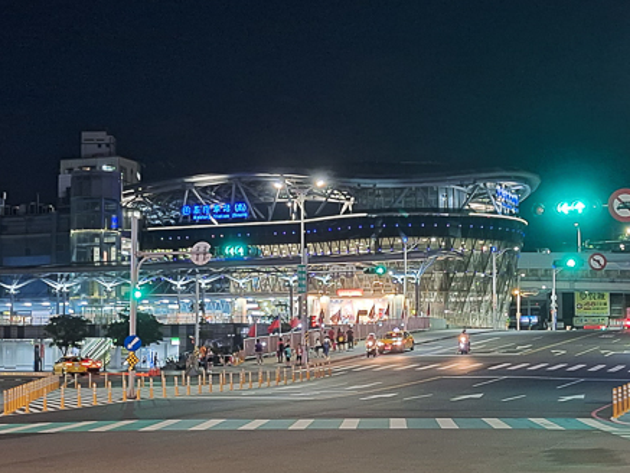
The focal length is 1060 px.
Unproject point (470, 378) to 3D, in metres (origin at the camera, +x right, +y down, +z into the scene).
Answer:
(7.55, 6.89, 52.06)

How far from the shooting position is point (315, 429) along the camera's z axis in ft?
90.6

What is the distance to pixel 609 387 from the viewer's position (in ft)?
153

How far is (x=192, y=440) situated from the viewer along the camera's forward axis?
24478mm

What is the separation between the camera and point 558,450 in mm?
21942

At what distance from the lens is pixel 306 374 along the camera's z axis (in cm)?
5765

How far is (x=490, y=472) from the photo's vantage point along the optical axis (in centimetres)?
1822

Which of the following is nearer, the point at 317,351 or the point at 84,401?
the point at 84,401

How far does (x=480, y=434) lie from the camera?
84.4ft

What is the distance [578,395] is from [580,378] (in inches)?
448

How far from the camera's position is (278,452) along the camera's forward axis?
71.5 ft

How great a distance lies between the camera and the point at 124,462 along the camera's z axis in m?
20.0

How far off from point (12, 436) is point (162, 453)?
21.8 ft

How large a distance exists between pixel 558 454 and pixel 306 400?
64.2ft

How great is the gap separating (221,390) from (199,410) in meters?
11.4

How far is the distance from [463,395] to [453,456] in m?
21.2

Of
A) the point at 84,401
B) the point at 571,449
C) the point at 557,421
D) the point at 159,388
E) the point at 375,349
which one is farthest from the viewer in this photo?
the point at 375,349

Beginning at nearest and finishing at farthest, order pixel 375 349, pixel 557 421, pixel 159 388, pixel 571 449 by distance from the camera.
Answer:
pixel 571 449, pixel 557 421, pixel 159 388, pixel 375 349

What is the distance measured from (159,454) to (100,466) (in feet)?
6.97

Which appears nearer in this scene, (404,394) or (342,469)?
(342,469)

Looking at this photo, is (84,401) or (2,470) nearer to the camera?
(2,470)

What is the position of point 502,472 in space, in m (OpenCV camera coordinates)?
(3.17, 4.00, 18.22)

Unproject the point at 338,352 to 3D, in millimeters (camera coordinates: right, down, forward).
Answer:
(1719, 8696, 79902)
